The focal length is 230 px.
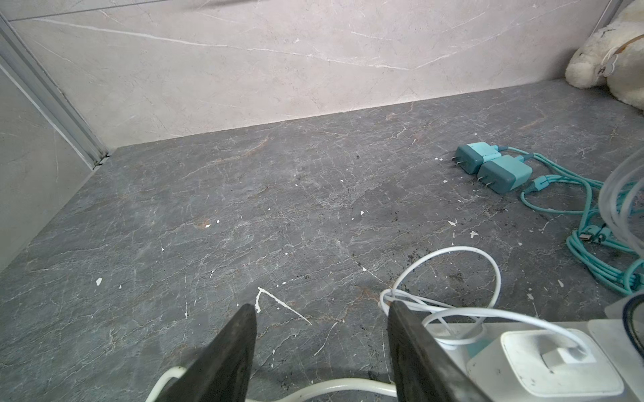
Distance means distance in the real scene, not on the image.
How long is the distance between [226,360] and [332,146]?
382 mm

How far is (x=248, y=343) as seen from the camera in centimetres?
8.8

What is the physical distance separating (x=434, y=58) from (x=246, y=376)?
616 mm

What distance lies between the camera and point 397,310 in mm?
87

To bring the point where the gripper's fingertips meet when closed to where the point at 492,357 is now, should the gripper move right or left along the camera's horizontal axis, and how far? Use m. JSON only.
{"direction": "right", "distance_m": 0.098}

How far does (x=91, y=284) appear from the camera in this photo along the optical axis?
0.879 feet

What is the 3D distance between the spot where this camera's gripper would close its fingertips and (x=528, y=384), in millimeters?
109

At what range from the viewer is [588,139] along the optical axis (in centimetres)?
37.2

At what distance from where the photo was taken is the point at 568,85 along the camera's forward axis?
51.6cm

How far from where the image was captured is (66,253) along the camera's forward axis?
1.004 ft

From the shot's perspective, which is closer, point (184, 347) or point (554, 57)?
point (184, 347)

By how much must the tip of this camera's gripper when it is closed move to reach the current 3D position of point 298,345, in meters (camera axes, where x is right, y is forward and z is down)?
(-0.021, 0.110, 0.081)

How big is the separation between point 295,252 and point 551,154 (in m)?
0.422

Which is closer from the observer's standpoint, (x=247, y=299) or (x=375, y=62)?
(x=247, y=299)

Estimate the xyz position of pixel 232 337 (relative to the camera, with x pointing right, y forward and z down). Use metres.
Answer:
(-0.030, 0.076, 0.046)

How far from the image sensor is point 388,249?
0.865 feet

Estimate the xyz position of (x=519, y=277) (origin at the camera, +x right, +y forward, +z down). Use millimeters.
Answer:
(200, 228, 83)

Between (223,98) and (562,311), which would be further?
(223,98)

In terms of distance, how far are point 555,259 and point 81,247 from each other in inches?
23.00

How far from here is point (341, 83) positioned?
0.515 meters

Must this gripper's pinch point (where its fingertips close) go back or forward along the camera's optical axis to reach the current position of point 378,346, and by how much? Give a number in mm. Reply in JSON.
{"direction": "forward", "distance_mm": 104}

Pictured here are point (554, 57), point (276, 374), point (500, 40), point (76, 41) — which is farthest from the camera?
point (554, 57)

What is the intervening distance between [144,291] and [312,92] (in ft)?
1.477

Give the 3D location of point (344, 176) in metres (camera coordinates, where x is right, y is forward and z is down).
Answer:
(0.036, 0.364, -0.022)

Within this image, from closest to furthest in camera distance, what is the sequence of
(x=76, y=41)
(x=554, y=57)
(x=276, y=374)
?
1. (x=276, y=374)
2. (x=76, y=41)
3. (x=554, y=57)

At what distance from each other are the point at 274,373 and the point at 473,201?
11.78 inches

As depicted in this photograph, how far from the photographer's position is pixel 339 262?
258 millimetres
